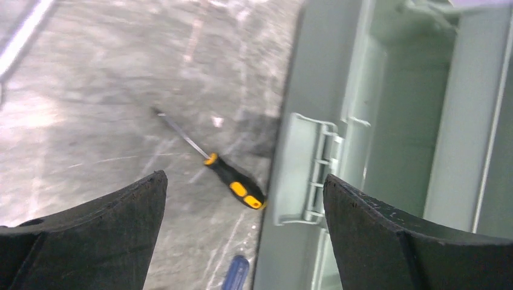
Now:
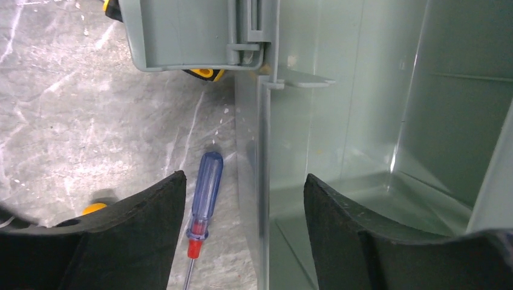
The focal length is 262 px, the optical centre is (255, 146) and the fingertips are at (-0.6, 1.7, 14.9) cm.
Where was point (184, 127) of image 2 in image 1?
[225, 238]
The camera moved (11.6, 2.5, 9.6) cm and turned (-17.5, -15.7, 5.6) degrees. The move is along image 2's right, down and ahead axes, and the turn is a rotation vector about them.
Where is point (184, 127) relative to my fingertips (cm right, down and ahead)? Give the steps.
In image 1: (225, 238)
Lens distortion: small
Corrected for the turn = (225, 238) rotated by (17.5, 15.7, -5.6) degrees = (302, 153)
Parallax in x = 302 - 184 = 118 px
Pixels from centre = 302 - 255 = 47 px
Depth = (focal length · move right - pixels from centre · move ahead) / parallax = (262 · 11.6 - 47 · 9.6) / 118 = (3039.2 - 451.2) / 118 = 2588 / 118 = 21.9 cm
Right of the camera = (x - centre x) · depth / focal length = (184 - 255) · 21.9 / 262 = -5.9 cm
Down from the camera = (y - centre y) · depth / focal length = (127 - 146) · 21.9 / 262 = -1.6 cm
Offset = (right, down, depth) - fingertips = (-5.9, -1.6, 21.9) - (-0.6, 1.7, 14.9) = (-5.3, -3.3, 7.0) cm
Is that point where the fingertips would close? no
